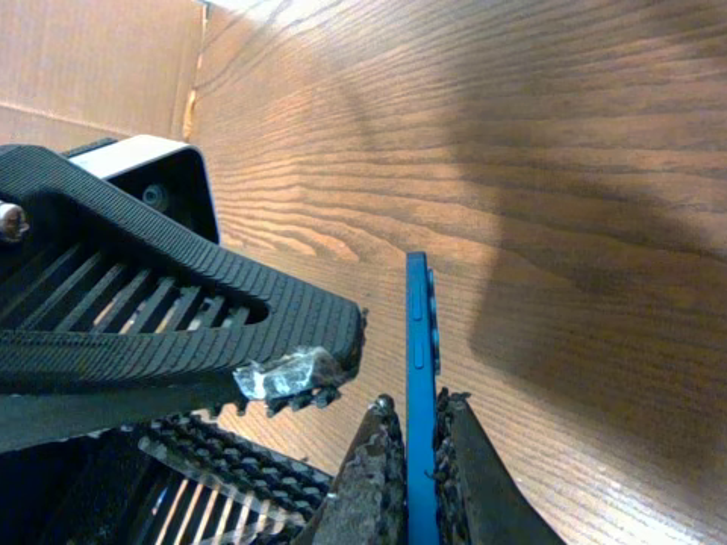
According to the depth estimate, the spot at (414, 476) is 7.3 centimeters from the camera.
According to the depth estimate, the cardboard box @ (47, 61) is 67.0 centimeters from the camera.
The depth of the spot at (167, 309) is 8.2 centimeters.
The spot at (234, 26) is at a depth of 65.3 centimeters.
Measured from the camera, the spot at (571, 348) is 18.7 centimeters away.
